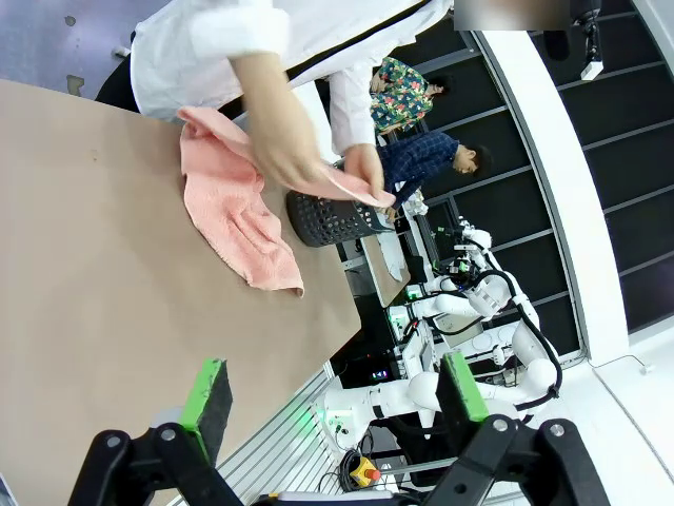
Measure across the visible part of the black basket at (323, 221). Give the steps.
Physical size ≈ 26.0 cm
Edges: (288, 216), (381, 232)
Size in the image = √((381 − 288)² + (232 − 216)²) = 94 px
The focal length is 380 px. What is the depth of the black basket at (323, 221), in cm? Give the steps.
Distance from the camera = focal length × physical size ÷ size in the image = 380 × 26.0 ÷ 94 = 105.1 cm
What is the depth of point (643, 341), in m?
3.733
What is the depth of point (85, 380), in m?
0.366
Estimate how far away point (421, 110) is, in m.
3.049
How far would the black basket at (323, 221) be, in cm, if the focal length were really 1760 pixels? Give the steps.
Distance from the camera = focal length × physical size ÷ size in the image = 1760 × 26.0 ÷ 94 = 486.8 cm
